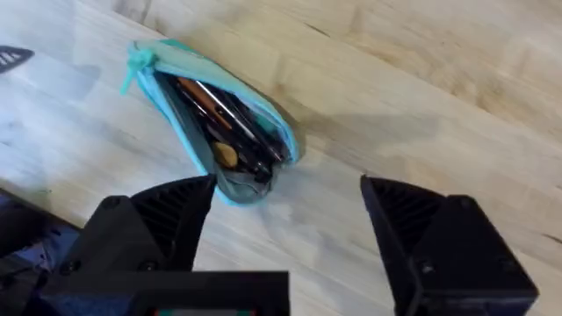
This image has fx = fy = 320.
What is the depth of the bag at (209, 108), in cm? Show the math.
Actual size ≈ 8.7 cm
Opposite edges: (180, 137), (239, 79)
Size in the image = √((239 − 180)² + (137 − 79)²) = 83 px
Distance from the camera = focal length × actual size / size in the image = 320 × 8.7 / 83 = 33.5 cm
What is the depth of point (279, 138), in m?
0.389
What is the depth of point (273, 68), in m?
0.411
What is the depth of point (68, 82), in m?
0.429
